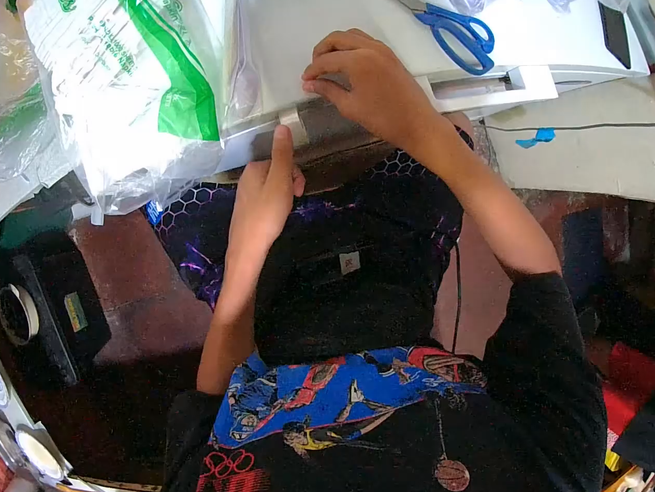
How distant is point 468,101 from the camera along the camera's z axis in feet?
1.05

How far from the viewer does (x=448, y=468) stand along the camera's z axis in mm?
163

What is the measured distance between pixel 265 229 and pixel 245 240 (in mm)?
22

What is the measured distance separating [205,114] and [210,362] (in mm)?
261

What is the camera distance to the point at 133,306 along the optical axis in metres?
1.19

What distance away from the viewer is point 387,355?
335mm

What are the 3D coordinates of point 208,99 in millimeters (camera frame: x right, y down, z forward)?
(-106, -136, 255)

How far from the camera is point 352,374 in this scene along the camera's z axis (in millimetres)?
289

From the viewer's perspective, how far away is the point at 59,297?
0.86 meters

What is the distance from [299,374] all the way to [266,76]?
309mm

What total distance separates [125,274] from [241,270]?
119.3 cm

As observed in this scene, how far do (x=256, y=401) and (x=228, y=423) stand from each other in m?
0.04

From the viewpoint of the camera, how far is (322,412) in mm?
245

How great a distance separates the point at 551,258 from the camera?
304 millimetres

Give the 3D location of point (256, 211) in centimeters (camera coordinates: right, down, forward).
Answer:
(-6.4, -3.2, 28.5)

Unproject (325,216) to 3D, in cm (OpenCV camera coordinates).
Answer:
(-0.3, -4.7, 49.5)

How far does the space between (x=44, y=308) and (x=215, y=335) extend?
102.0 cm

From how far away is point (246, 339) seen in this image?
0.34 meters
